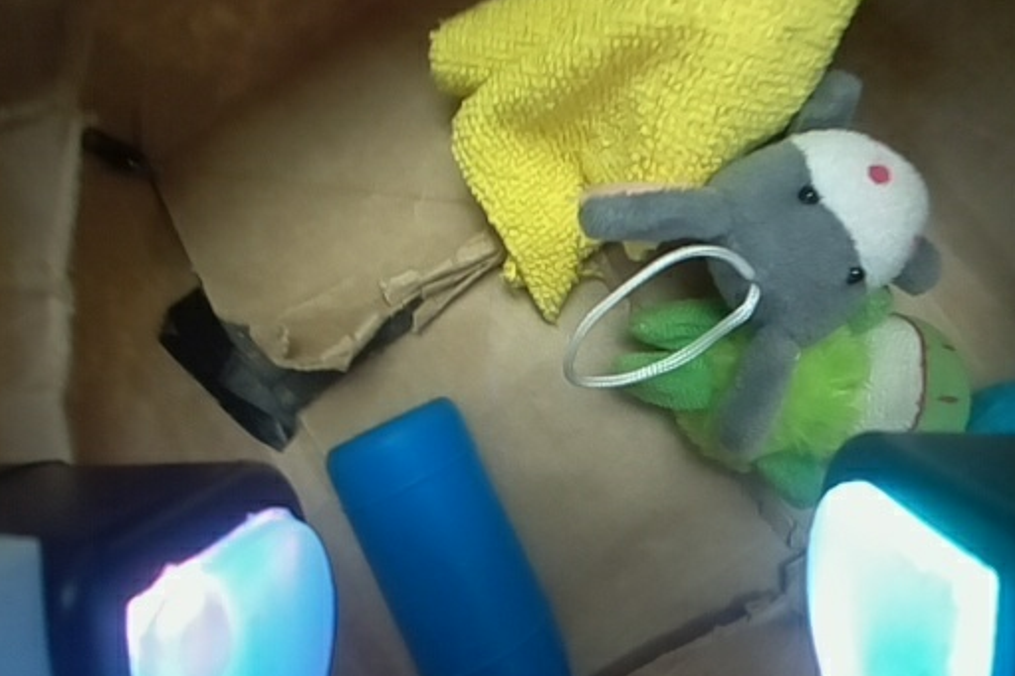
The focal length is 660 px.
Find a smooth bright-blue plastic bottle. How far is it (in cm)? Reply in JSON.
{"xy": [452, 579], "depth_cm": 13.9}
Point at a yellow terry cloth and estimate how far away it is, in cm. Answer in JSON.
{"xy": [680, 62], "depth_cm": 11.6}
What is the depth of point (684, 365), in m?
0.142
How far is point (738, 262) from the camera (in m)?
0.114
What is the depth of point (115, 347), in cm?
15.5
